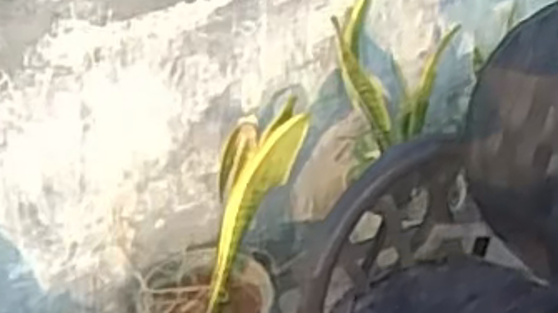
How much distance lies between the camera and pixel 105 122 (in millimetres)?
1569

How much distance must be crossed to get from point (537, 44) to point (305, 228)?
715 millimetres

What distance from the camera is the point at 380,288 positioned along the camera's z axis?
1521 millimetres

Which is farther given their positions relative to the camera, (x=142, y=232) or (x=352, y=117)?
(x=352, y=117)

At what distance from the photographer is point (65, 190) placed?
1.585 m

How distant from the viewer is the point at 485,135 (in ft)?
4.906

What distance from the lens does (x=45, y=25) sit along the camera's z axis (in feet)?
4.710

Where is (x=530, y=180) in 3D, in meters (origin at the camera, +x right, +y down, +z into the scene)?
(0.375, 0.037, 1.495)

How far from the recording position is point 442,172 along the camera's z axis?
1517mm

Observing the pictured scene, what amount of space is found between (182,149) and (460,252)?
487 mm

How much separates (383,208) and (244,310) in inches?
13.49

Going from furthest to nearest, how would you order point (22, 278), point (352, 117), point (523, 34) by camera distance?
point (352, 117) → point (22, 278) → point (523, 34)

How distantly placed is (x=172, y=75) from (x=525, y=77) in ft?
1.788

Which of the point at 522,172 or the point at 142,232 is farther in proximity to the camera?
the point at 142,232

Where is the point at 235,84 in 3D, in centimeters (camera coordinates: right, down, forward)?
(-7.1, -12.1, 170.3)

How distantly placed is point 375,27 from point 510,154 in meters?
0.467

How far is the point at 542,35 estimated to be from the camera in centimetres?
144.3

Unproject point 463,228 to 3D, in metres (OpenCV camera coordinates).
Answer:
(0.292, 0.115, 1.596)

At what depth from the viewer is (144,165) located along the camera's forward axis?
1671 millimetres

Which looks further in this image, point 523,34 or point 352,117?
point 352,117

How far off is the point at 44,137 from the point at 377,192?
48.7 cm

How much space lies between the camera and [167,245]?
1774mm

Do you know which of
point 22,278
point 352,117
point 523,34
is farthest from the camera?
point 352,117
